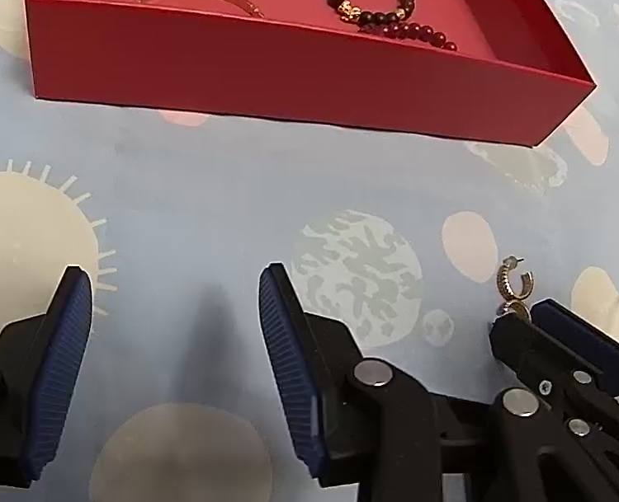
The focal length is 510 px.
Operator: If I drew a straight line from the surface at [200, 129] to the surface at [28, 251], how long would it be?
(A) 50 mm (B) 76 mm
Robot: B
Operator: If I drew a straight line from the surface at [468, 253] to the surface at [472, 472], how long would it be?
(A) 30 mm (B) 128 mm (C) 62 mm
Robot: B
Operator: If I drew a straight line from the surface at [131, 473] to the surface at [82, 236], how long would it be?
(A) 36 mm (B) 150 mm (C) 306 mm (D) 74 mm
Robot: D
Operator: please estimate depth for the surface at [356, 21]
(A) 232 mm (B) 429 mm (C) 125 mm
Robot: A
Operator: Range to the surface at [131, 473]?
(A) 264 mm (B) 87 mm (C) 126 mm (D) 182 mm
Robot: C
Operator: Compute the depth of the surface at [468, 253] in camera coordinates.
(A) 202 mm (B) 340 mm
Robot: A
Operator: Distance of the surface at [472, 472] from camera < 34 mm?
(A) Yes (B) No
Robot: B
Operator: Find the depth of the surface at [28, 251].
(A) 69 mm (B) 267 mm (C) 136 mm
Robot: C
